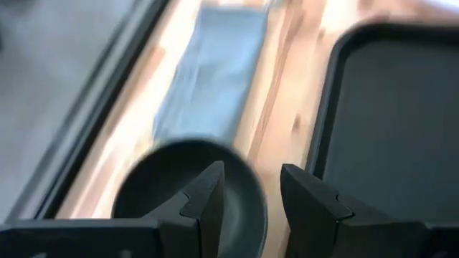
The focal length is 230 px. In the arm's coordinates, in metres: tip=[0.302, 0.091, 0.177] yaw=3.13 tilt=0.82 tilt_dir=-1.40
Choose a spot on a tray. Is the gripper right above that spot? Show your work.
Tray: at (384, 150)
Going straight down, the gripper lands at: (272, 216)
Error right in the picture: about 0.145 m
Error up in the picture: about 0.075 m
Picture right, in the arm's axes = (cos(yaw), sin(yaw)) = (cos(3.13), sin(3.13)) = (-1.000, 0.012)
Picture up, in the arm's axes = (-sin(yaw), cos(yaw)) = (-0.012, -1.000)
Move = error right * picture right + error up * picture up = 0.145 * (-1.000, 0.012) + 0.075 * (-0.012, -1.000) = (-0.146, -0.073) m
New position = tip + move = (0.302, 0.091) + (-0.146, -0.073) = (0.156, 0.018) m
Length of the move = sqrt((-0.146)^2 + (-0.073)^2) = 0.163 m
Lined up (within 0.02 m)? 0.163 >= 0.02, so no
